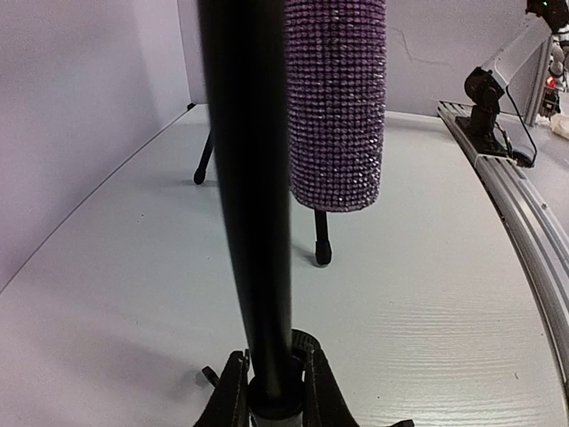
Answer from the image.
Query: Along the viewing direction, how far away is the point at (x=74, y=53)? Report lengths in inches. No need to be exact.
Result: 17 inches
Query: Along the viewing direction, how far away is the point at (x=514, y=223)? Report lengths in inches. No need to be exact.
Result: 14 inches
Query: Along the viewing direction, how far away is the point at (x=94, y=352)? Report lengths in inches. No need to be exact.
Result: 10 inches
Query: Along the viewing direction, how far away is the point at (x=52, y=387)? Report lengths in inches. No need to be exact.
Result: 8 inches
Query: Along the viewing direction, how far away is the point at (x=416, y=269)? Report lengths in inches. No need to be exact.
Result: 13 inches
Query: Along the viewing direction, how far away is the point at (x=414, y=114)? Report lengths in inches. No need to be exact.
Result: 31 inches
